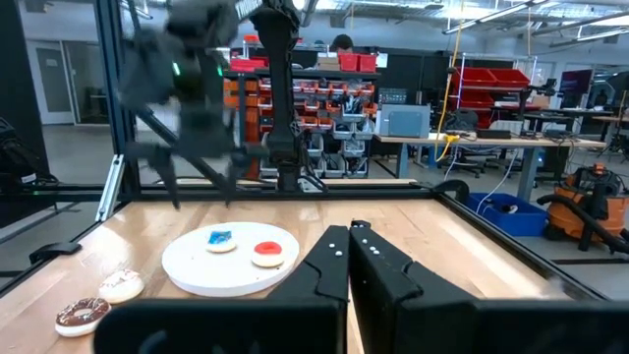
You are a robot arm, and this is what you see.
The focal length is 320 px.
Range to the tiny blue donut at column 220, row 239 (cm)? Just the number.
49.8
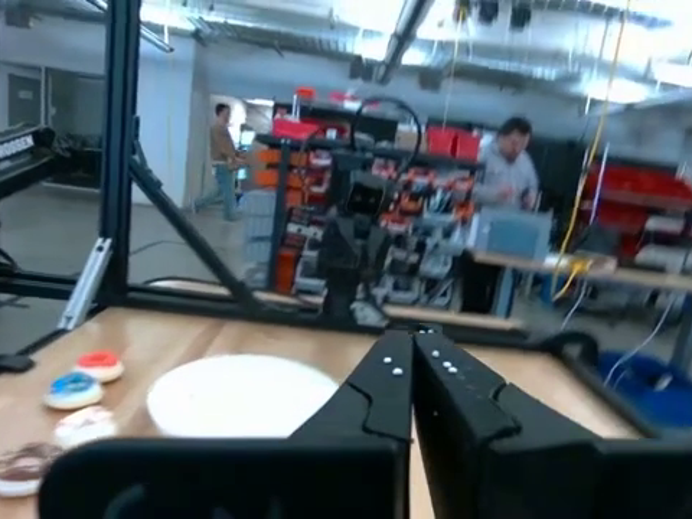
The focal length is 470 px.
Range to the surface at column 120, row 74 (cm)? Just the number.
68.5
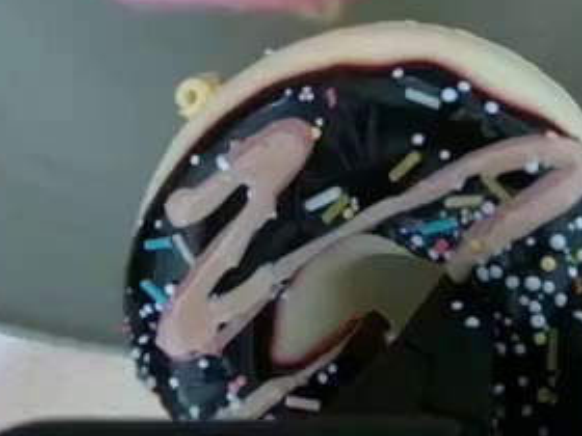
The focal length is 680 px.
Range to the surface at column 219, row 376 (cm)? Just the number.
10.0
